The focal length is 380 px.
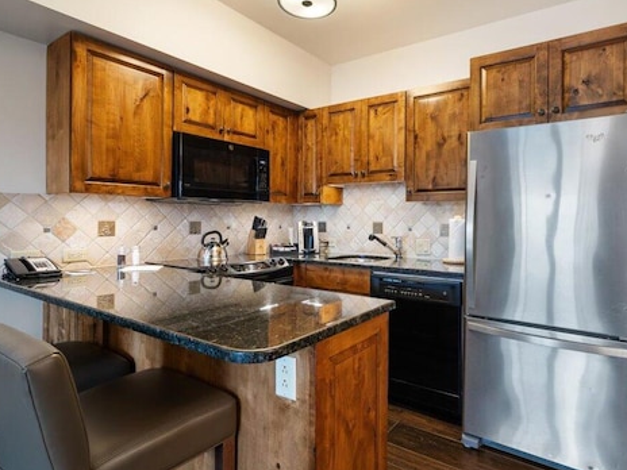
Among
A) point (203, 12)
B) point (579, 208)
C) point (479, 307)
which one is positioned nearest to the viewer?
point (579, 208)

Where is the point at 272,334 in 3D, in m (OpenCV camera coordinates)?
(-0.10, 0.25, 0.99)

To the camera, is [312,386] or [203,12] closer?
[312,386]

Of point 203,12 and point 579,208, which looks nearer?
point 579,208

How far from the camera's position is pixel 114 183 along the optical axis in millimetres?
2233

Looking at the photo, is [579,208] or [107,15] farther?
[107,15]

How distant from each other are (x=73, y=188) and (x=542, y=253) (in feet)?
7.75

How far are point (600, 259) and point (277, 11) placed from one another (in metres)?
2.45

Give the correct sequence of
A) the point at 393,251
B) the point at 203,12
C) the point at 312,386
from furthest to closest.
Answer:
1. the point at 393,251
2. the point at 203,12
3. the point at 312,386

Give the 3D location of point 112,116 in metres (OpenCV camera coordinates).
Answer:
(-1.09, -0.65, 2.20)

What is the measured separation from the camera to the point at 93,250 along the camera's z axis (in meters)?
2.47

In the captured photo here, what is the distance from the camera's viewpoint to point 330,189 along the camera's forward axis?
10.9ft

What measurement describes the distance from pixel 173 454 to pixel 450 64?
2932mm

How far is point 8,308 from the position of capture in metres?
2.19

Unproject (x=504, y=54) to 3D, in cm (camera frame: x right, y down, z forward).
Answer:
(110, -103, 206)

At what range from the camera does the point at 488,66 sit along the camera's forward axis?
2124mm

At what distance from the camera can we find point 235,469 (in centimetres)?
126

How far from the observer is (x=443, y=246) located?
2.85 metres

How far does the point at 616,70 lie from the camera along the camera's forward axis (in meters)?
1.74

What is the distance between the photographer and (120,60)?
7.26 feet

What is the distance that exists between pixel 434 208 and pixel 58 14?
2502mm

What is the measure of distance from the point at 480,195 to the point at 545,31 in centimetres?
137

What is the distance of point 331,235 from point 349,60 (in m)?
1.59
